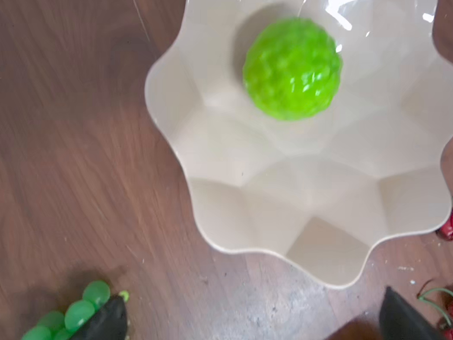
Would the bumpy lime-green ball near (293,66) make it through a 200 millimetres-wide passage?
Yes
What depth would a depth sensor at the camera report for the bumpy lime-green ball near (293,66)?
About 203 millimetres
